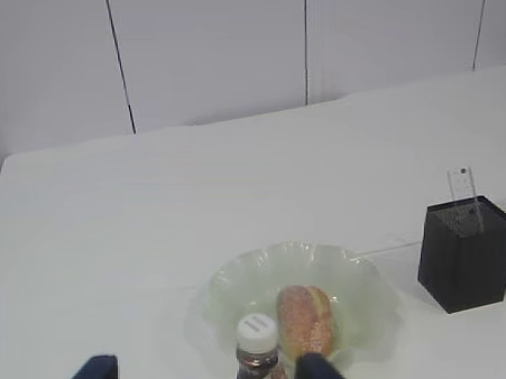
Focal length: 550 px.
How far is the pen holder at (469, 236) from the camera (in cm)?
64.7
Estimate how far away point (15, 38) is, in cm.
110.4
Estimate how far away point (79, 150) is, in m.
1.218
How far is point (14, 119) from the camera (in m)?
1.196
